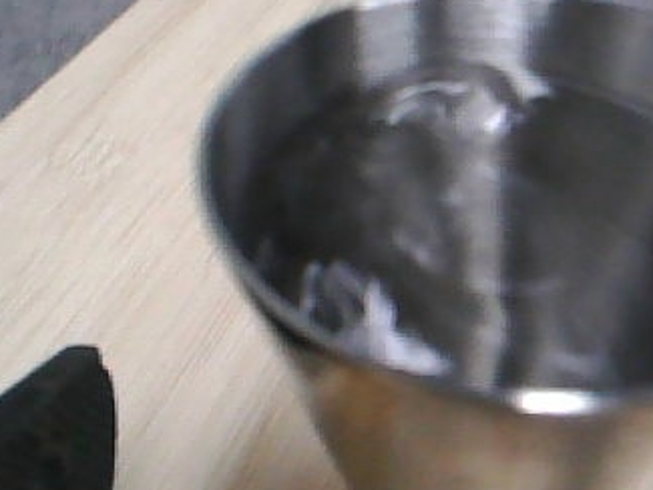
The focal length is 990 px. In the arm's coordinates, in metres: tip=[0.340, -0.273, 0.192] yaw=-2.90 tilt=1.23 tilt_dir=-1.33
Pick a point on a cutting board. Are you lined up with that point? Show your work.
Cutting board: pixel (61, 233)
Spot straight below the gripper: (449, 423)
Gap right in the picture ~ -0.083 m
Gap up in the picture ~ 0.088 m
Picture right, in the arm's axes = (cos(yaw), sin(yaw)) = (cos(-2.90), sin(-2.90)) = (-0.971, -0.239)
Picture up, in the arm's axes = (-sin(yaw), cos(yaw)) = (0.239, -0.971)
Move = gap right * picture right + gap up * picture up = -0.083 * (-0.971, -0.239) + 0.088 * (0.239, -0.971) = (0.102, -0.066) m
New position = tip + move = (0.340, -0.273) + (0.102, -0.066) = (0.442, -0.339) m
Distance to move = sqrt(0.102**2 + (-0.066)**2) = 0.121 m
Lined up (within 0.02 m)? 0.121 >= 0.02, so no
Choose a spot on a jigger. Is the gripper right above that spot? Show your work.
Jigger: pixel (525, 223)
Spot straight below the gripper: (449, 423)
Gap right in the picture ~ 0.008 m
Gap up in the picture ~ 0.017 m
Picture right, in the arm's axes = (cos(yaw), sin(yaw)) = (cos(-2.90), sin(-2.90)) = (-0.971, -0.239)
Picture up, in the arm's axes = (-sin(yaw), cos(yaw)) = (0.239, -0.971)
Move = gap right * picture right + gap up * picture up = 0.008 * (-0.971, -0.239) + 0.017 * (0.239, -0.971) = (-0.004, -0.018) m
New position = tip + move = (0.340, -0.273) + (-0.004, -0.018) = (0.336, -0.291) m
Distance to move = sqrt((-0.004)**2 + (-0.018)**2) = 0.018 m
Lined up (within 0.02 m)? 0.018 < 0.02, so yes
